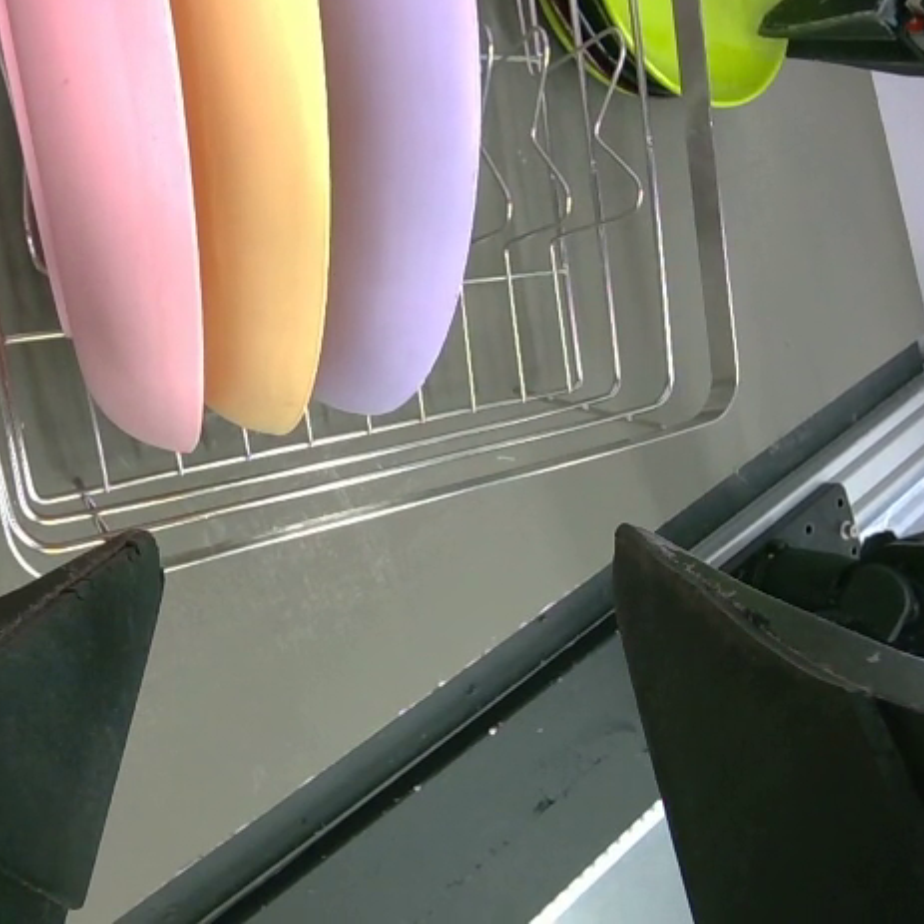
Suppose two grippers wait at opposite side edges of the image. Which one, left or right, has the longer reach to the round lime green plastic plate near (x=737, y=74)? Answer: left
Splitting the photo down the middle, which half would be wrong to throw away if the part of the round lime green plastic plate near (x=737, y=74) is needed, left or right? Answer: right
